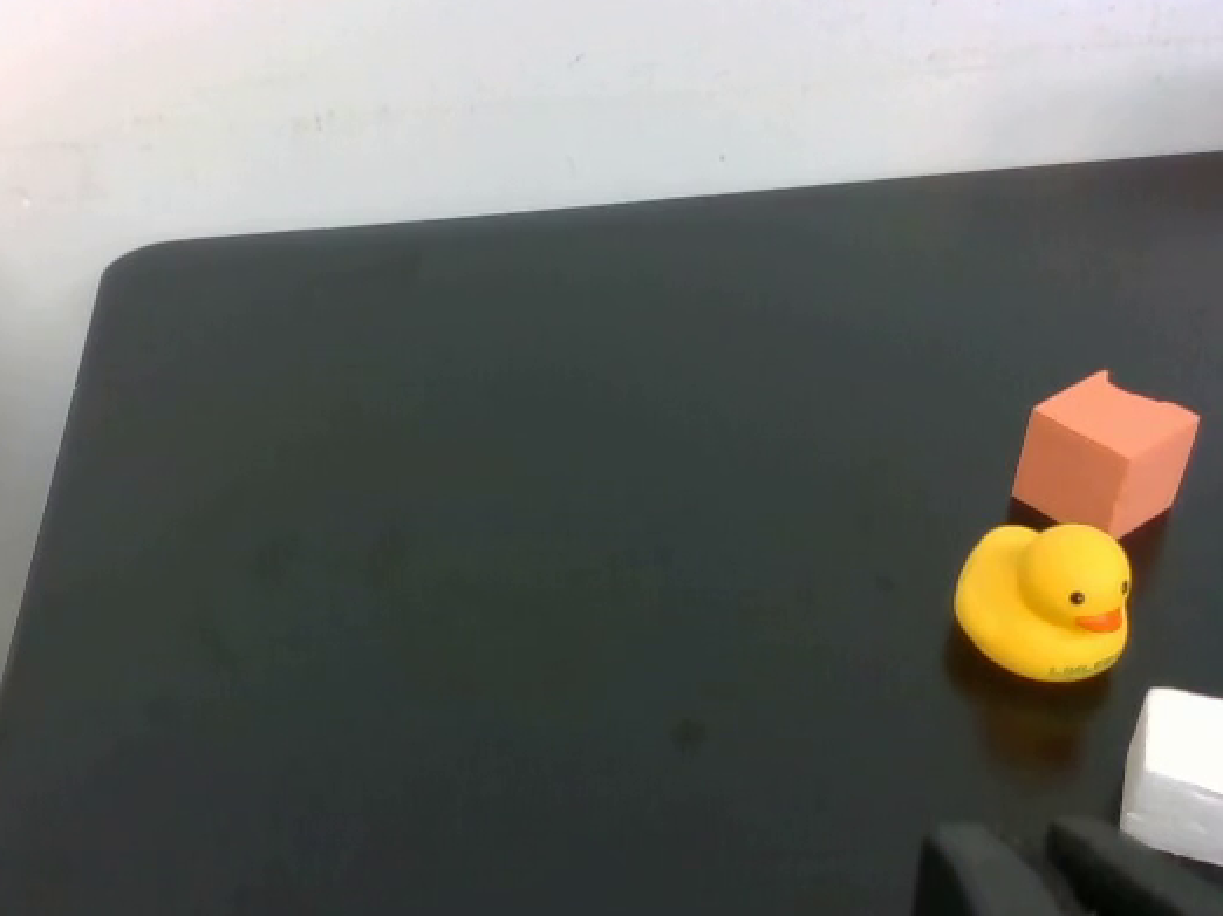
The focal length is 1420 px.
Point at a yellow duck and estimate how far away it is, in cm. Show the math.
Pixel: (1041, 598)
Opposite edges: (954, 603), (1125, 603)
Span in the image = 1125 - 954 = 171 px
True span ≈ 5.0 cm
Depth = focal length · true span / span in the image = 1420 · 5.0 / 171 = 41.5 cm
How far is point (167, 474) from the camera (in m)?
0.547
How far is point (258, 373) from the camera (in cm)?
60.4
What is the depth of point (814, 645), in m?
0.455
